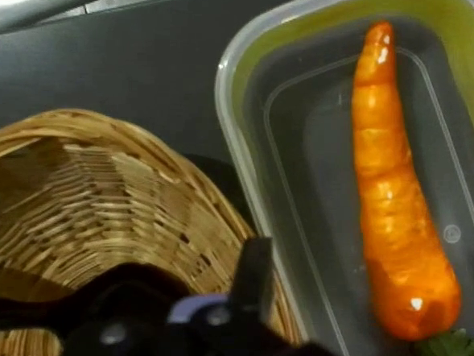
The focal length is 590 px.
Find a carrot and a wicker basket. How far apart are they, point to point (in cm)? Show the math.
Carrot: pixel (415, 287), depth: about 25.4 cm
Wicker basket: pixel (68, 197), depth: about 25.0 cm
Gap across the image: about 15.2 cm
Depth gap = 25.4 - 25.0 = 0.4 cm
Total distance = sqrt(gap across the image^2 + depth gap^2) = sqrt(15.2^2 + 0.4^2) = 15.2 cm
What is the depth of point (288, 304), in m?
0.228
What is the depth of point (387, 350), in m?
0.294
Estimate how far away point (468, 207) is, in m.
0.294
